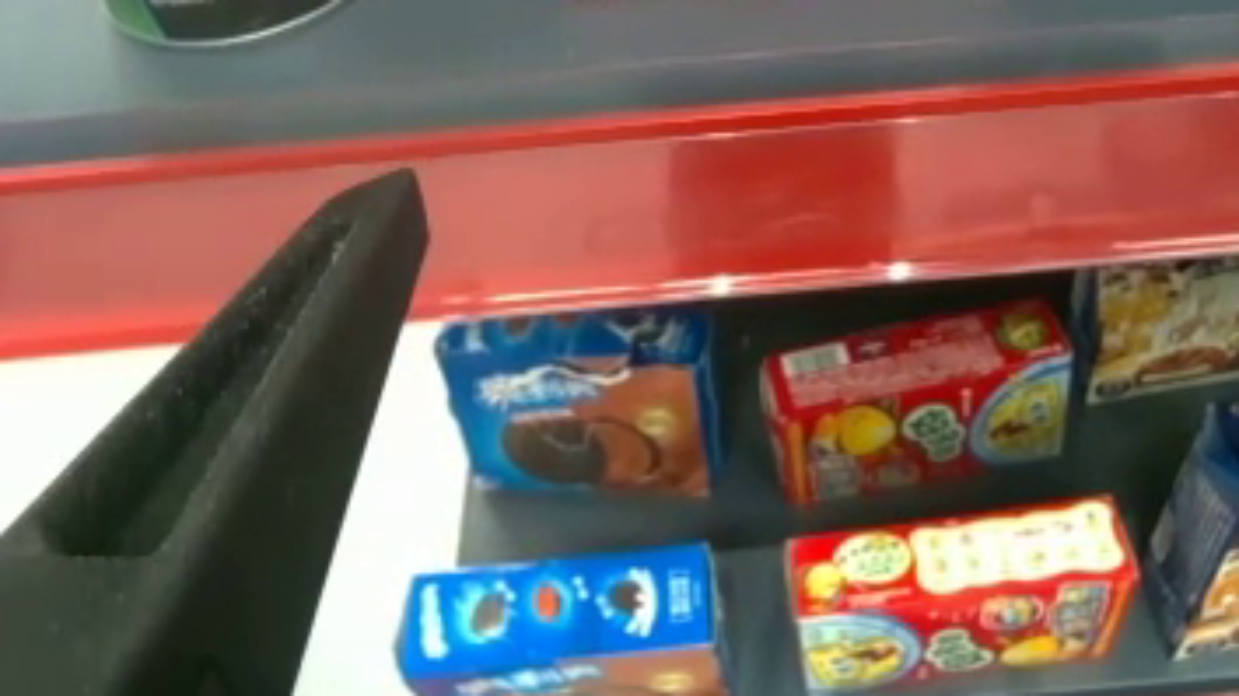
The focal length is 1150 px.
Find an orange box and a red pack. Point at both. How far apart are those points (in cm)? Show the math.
Orange box: pixel (960, 592), depth ≈ 47.5 cm
Red pack: pixel (922, 400), depth ≈ 56.2 cm
Difference across the image ≈ 7.2 cm
Depth difference = 56.2 - 47.5 = 8.7 cm
Total distance = √(difference across the image² + depth difference²) = √(7.2² + 8.7²) = 11.3 cm
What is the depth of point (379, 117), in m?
0.232
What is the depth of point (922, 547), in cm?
48.6
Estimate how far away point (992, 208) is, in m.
0.236
